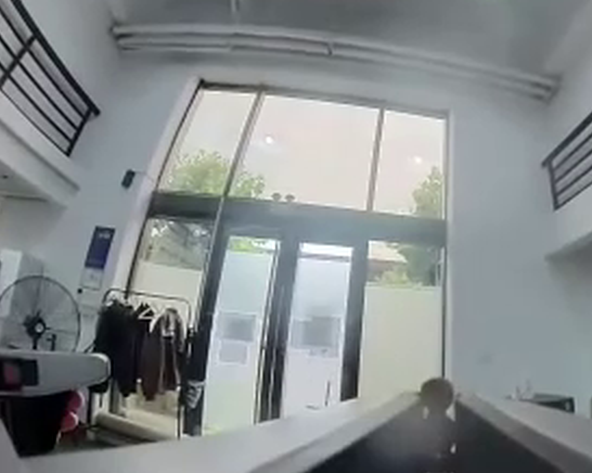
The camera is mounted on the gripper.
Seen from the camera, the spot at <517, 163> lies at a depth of 3.43 metres.
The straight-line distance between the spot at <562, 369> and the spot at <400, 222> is 2.54 metres.
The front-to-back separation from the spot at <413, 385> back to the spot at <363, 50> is 0.83 metres.
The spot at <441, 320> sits 3.26 metres from the camera.
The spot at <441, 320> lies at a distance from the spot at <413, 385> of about 0.77 metres.
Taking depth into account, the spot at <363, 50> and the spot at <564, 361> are 4.58 metres apart.
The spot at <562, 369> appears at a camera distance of 2.55 metres.
